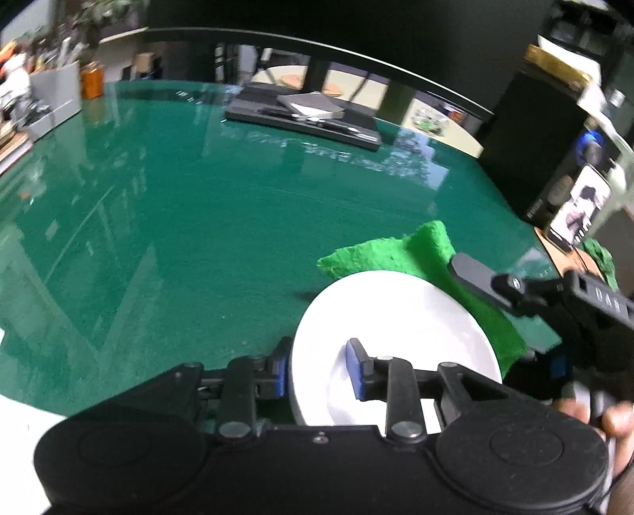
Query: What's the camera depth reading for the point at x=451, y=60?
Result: Approx. 0.289 m
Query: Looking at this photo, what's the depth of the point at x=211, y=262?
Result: Approx. 0.196 m
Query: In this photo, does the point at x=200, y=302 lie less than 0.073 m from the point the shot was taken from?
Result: Nope
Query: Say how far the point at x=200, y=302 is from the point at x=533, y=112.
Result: Approx. 0.560 m
